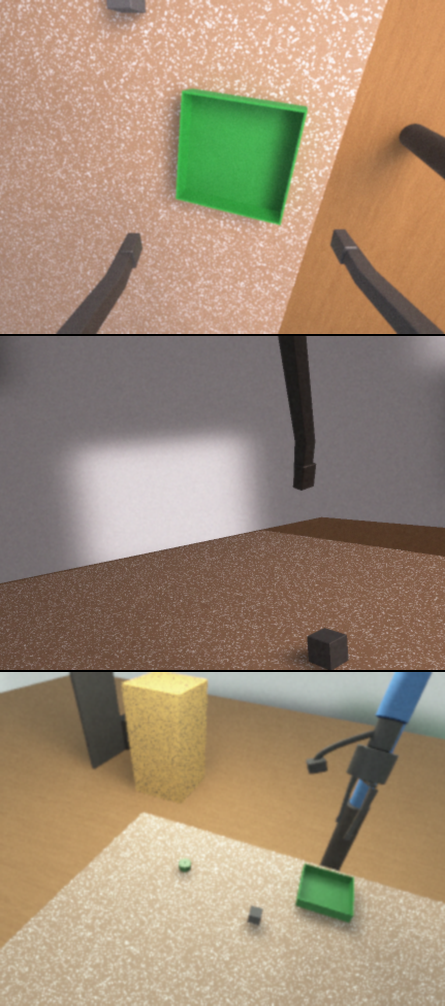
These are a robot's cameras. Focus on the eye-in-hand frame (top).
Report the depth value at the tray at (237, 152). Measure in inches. 13.2
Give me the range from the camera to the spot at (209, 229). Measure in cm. 39.1
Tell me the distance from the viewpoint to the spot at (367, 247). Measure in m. 1.190
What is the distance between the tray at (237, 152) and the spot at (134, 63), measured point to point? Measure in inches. 6.6
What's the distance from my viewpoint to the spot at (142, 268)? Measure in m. 0.457
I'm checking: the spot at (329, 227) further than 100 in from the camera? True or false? False
